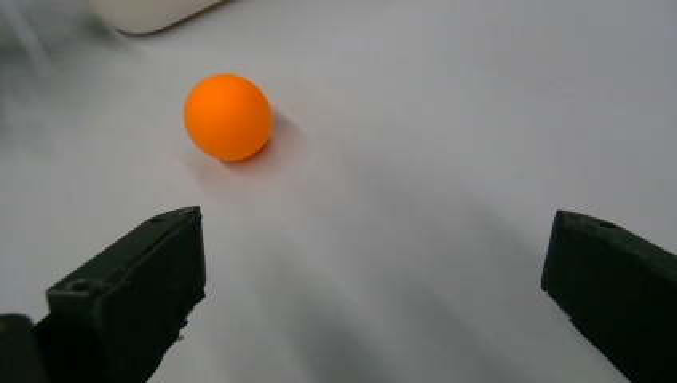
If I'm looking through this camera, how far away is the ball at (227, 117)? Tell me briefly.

5.9 in or so.

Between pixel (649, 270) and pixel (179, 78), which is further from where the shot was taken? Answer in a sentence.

The more distant is pixel (179, 78).

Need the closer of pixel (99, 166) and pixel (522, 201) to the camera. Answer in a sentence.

Pixel (522, 201) is closer to the camera.

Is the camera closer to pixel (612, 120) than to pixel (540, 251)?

no

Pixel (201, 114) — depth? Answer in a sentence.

I'd estimate 5.8 in.

